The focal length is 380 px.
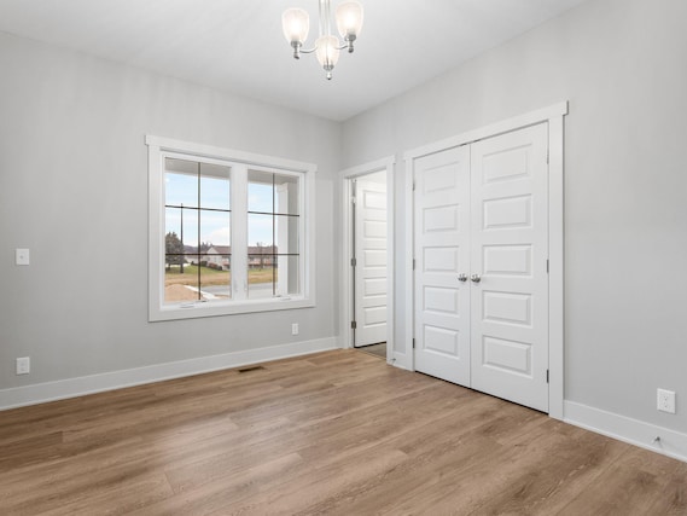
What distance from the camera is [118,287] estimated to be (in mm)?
3271

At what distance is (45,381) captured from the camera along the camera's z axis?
9.62 ft

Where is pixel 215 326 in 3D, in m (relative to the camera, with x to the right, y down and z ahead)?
(-1.31, 0.70, 3.82)

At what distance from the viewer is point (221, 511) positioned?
1.69 meters

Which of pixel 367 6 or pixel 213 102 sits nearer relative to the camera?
pixel 367 6

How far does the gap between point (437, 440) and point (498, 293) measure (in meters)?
1.32

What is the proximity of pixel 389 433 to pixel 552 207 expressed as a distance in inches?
76.7

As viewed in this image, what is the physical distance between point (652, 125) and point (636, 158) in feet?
0.66

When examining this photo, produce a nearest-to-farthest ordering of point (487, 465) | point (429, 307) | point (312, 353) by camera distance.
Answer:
point (487, 465)
point (429, 307)
point (312, 353)

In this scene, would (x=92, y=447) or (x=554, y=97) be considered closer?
(x=92, y=447)

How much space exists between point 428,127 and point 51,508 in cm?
383

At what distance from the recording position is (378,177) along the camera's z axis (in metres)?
5.00

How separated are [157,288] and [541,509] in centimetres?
325

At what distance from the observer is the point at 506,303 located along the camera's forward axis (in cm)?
310

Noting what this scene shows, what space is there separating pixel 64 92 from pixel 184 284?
1.91 m

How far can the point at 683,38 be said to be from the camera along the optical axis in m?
2.24

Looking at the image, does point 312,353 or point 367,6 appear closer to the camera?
point 367,6

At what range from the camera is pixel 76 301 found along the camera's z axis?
10.1ft

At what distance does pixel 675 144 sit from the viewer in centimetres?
225

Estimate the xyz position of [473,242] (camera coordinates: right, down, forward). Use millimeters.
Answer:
(1111, -134, 3299)

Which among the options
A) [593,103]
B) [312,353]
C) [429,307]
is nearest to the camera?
[593,103]

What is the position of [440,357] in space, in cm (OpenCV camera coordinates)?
(91, 94, 363)

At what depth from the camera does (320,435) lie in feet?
8.04
